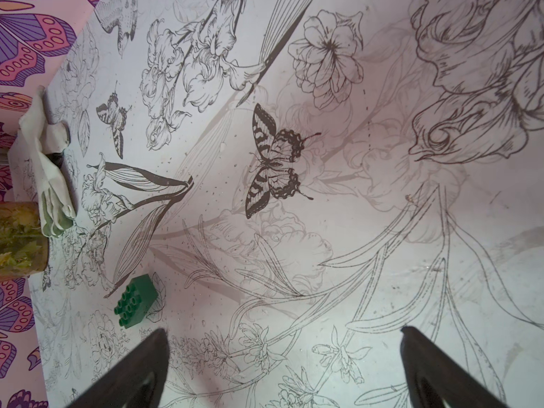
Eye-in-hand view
the green lego brick near (140, 294) broader than 0.06 m
(Y/N)
N

Longest side of the green lego brick near (140, 294) — how long? Use m.
approx. 0.066 m

What's the distance to the green lego brick near (140, 294) from the camera position? Use m.
approx. 0.285 m

